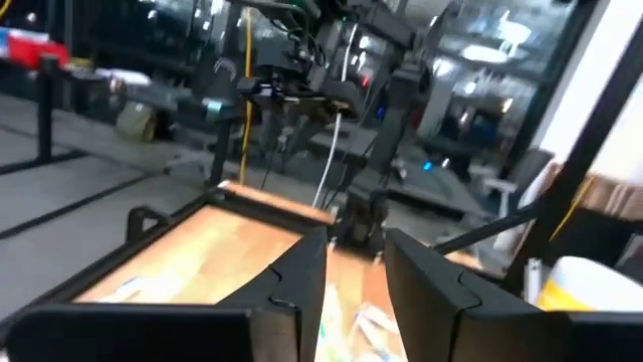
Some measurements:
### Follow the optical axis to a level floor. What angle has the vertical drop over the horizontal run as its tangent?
Approximately 16°.

